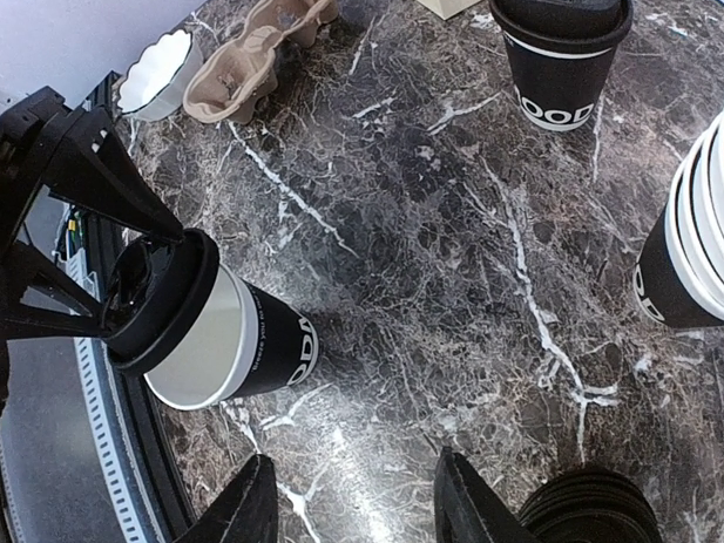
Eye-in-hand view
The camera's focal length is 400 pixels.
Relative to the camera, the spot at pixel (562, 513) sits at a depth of 165 mm.
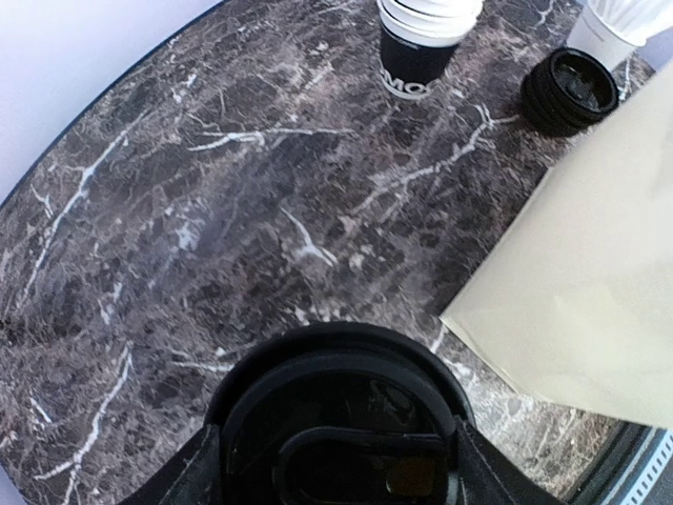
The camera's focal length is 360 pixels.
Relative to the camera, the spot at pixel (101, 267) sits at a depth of 319 mm.
